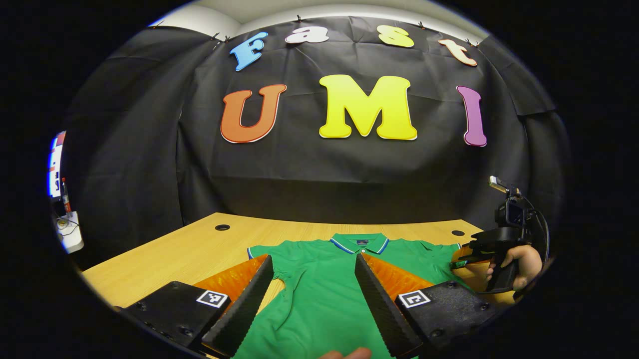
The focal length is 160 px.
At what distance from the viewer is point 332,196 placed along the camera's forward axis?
565 millimetres

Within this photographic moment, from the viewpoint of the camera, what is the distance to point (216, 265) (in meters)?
0.25

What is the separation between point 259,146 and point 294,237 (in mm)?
389

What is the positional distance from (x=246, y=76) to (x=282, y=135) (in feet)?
1.43

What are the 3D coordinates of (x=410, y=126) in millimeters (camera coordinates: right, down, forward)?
(341, -229, 490)

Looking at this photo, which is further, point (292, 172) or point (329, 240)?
point (292, 172)

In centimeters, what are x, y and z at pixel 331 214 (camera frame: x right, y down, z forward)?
(4.9, 13.9, 57.5)

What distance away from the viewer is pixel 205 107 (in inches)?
21.61

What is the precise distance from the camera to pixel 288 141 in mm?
554

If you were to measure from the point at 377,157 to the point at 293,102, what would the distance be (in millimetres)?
391

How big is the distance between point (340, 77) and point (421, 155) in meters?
0.46

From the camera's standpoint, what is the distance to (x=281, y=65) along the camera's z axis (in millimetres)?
534

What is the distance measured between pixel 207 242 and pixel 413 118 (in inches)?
32.61

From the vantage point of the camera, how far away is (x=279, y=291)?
0.21 m

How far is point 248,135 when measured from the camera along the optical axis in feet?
1.85

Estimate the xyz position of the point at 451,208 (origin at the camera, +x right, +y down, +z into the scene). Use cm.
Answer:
(57.9, 13.7, 50.9)

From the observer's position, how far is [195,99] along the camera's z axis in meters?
0.52

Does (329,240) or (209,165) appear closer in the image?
(329,240)

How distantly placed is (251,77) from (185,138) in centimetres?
45.5

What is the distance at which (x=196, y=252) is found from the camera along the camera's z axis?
0.28 meters
